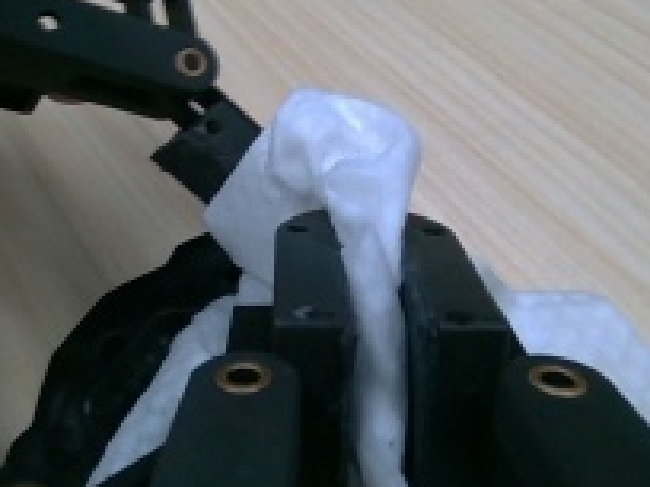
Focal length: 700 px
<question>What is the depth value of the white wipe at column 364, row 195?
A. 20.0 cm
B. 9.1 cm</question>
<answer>B</answer>
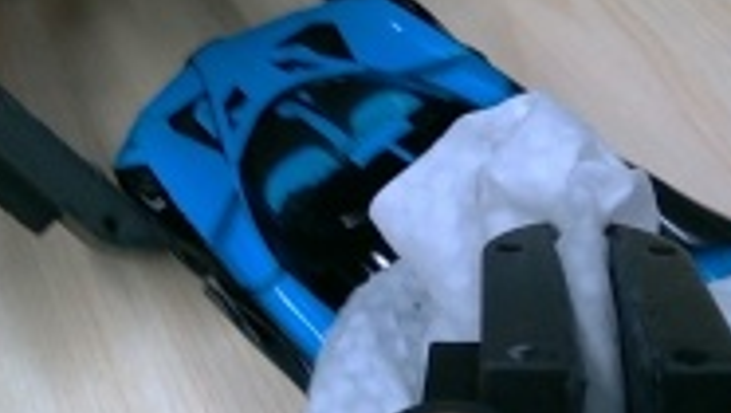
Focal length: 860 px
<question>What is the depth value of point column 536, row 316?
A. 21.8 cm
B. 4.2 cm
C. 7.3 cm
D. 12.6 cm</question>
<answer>C</answer>
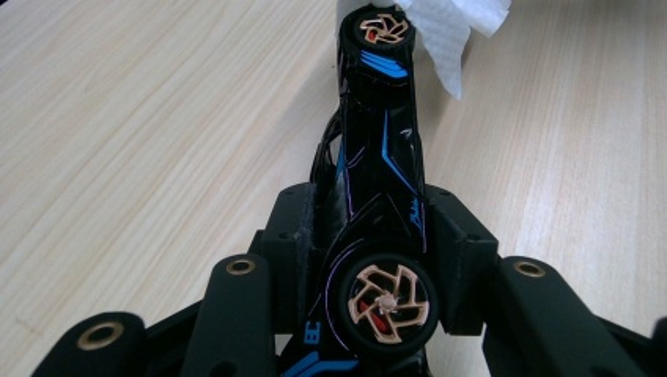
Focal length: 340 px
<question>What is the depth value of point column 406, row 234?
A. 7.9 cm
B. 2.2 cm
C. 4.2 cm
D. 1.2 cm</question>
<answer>A</answer>
